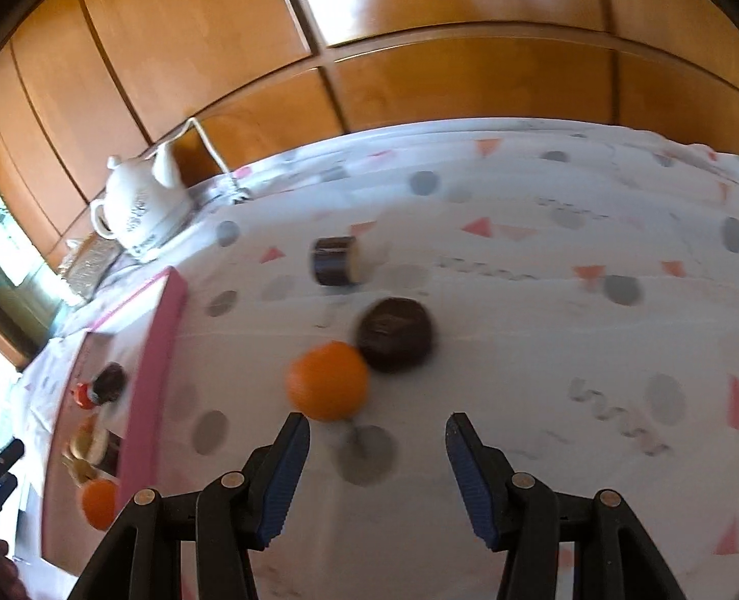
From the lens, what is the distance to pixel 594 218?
0.208 m

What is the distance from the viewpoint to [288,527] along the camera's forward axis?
0.116m

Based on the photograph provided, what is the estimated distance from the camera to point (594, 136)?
0.282m

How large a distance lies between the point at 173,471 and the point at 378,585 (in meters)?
0.145

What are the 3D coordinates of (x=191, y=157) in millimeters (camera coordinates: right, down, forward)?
(-323, -271, 466)

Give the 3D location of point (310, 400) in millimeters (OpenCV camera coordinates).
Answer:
(-28, 46, 137)

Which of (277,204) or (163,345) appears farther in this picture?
(277,204)

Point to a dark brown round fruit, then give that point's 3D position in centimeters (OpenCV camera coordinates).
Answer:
(395,334), at (1.3, 1.7, 15.7)

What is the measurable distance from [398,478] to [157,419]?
178 millimetres

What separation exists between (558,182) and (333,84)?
312 millimetres

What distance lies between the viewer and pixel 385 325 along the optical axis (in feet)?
0.527

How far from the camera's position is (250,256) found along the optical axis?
29.3 centimetres

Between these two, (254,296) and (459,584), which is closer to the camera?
(459,584)

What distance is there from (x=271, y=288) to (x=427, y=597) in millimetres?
232

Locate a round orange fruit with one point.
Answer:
(329, 380)

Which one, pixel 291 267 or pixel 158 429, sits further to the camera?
pixel 291 267

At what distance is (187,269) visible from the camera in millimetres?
325

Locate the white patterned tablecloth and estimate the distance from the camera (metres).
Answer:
(537,337), 0.153 metres

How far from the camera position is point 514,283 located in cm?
18.4

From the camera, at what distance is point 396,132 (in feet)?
1.225
